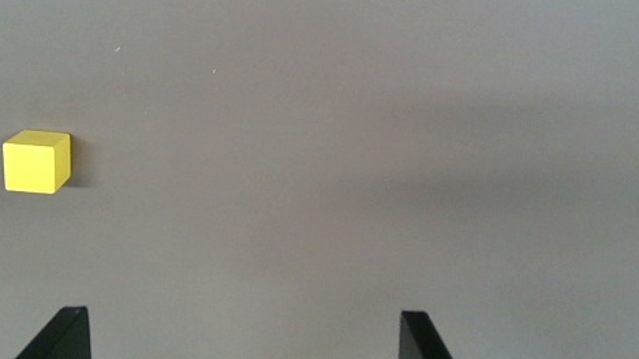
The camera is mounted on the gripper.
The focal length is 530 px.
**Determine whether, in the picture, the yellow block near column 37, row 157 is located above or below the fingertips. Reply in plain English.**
In the picture, the yellow block near column 37, row 157 is above the fingertips.

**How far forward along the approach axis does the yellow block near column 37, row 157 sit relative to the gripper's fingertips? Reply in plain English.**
The gripper's remaining advance to be level with the yellow block near column 37, row 157 is 35.1 centimetres.

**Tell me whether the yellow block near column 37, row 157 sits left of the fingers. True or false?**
true

